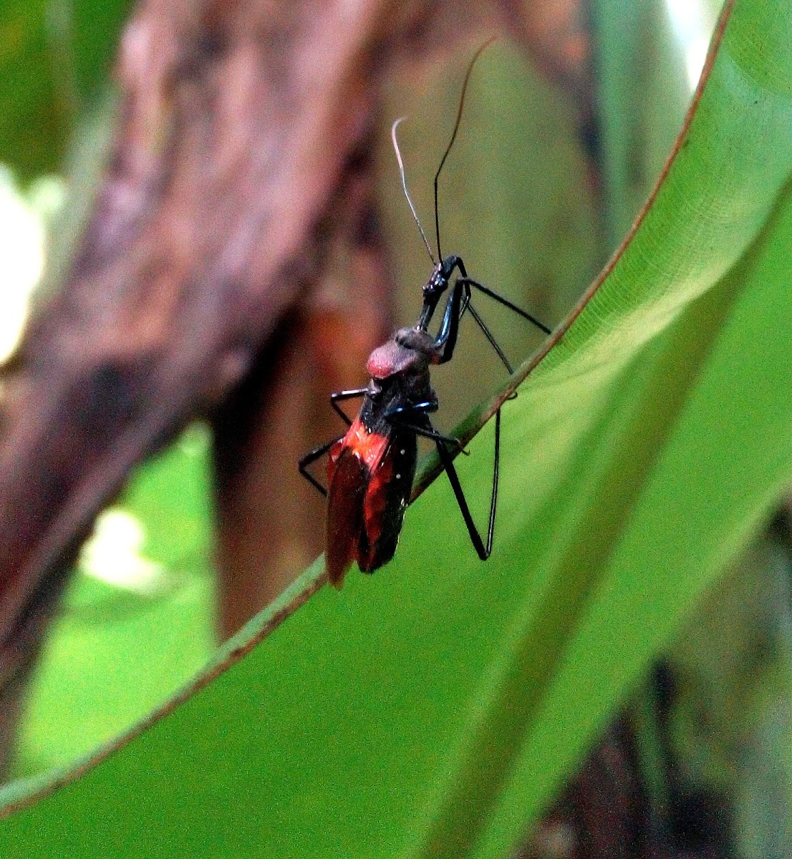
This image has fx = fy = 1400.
At full length, the assassin bug located at (403, 417) measures close to 3.7 cm.
The distance between the lens and the assassin bug located at (403, 417) is 9.3 cm.
